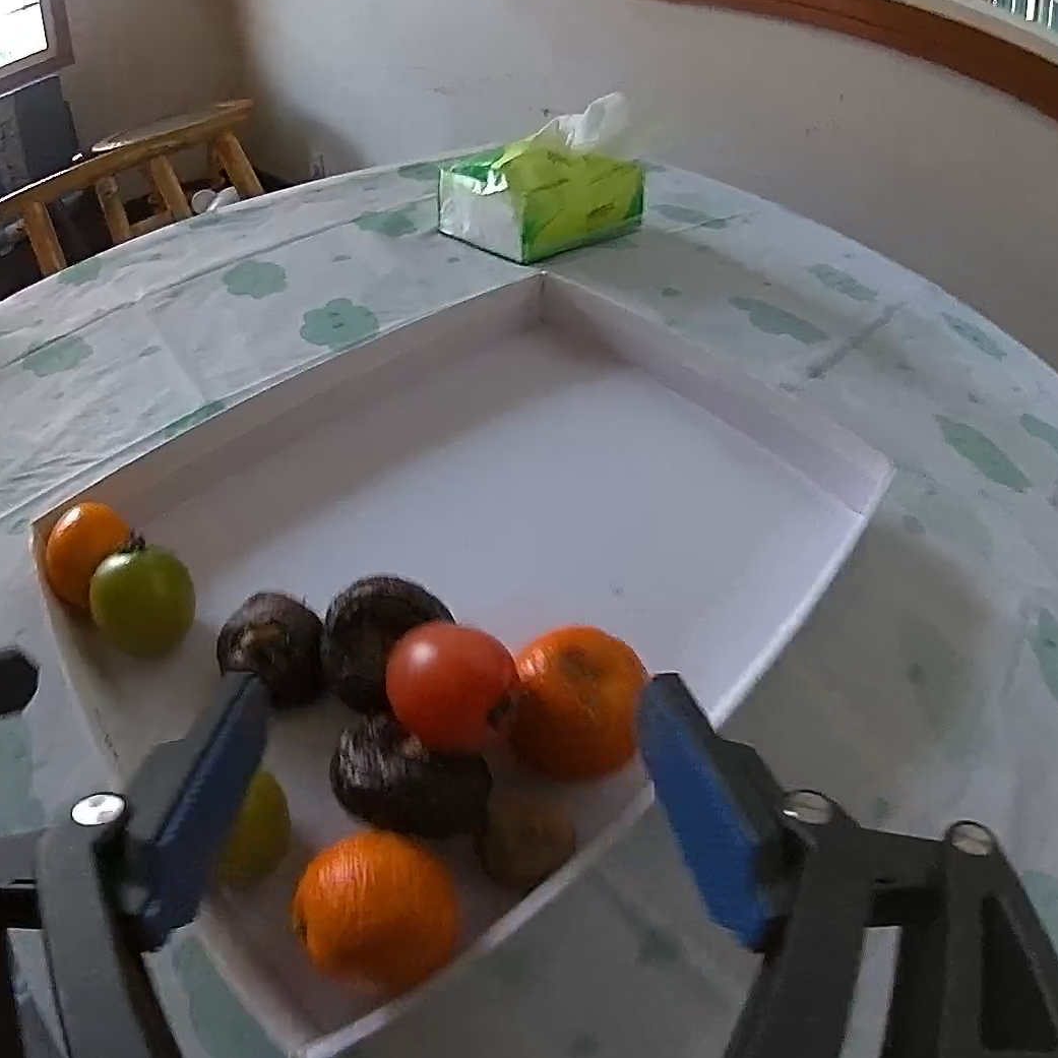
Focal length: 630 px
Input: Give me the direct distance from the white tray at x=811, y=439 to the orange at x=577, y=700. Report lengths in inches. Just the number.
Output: 6.8
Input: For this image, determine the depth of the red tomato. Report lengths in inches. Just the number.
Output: 5.4
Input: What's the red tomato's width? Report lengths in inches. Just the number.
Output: 1.2
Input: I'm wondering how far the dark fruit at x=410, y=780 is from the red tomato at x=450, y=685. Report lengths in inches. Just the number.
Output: 1.0
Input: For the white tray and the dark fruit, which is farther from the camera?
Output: white tray
